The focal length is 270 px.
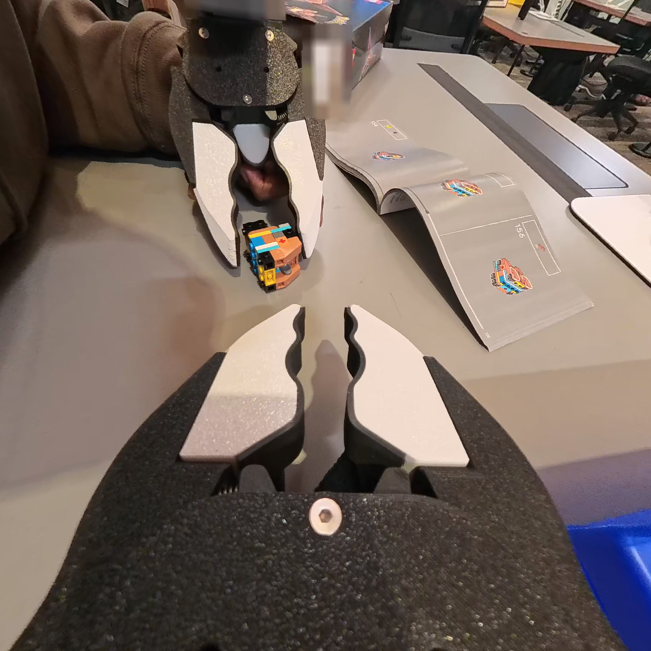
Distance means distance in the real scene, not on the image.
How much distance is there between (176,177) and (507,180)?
0.33 m

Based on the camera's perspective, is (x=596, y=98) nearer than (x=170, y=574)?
No

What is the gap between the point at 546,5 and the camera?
6.742 ft

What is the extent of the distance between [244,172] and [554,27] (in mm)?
2823

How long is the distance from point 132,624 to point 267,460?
0.03m

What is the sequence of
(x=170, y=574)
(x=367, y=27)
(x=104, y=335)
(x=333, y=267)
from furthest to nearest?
1. (x=367, y=27)
2. (x=333, y=267)
3. (x=104, y=335)
4. (x=170, y=574)

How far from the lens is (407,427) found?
0.07 m

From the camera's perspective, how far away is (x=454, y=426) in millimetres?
72

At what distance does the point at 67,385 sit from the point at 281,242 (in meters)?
0.16

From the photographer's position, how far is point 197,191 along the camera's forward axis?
7.18 inches

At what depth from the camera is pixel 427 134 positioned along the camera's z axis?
1.277 feet

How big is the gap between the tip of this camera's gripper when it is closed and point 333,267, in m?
0.10

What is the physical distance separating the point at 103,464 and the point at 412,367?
0.16m

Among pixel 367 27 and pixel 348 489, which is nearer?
pixel 348 489

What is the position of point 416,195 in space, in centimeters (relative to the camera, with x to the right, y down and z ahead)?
(7.7, -11.1, 23.3)

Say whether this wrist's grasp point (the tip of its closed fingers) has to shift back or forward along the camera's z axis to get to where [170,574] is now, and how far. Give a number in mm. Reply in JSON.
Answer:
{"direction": "back", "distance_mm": 102}

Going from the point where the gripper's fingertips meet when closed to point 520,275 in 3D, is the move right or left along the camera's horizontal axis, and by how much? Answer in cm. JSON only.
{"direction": "right", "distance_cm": 16.9}

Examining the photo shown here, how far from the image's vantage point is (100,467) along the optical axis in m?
0.14

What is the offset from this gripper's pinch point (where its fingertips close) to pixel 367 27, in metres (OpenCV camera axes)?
(0.063, -0.436, 0.263)

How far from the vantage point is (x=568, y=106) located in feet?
10.03

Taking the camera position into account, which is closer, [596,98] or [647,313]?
[647,313]

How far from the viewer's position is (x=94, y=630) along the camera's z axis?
38mm

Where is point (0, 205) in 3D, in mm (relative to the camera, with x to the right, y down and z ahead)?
(-212, -78, 178)

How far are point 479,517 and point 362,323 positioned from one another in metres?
0.07

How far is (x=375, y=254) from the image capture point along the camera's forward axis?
0.25 m

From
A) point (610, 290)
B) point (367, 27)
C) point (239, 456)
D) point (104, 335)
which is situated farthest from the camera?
point (367, 27)

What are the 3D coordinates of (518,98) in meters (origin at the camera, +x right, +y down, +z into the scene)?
(0.364, -0.428, 0.515)
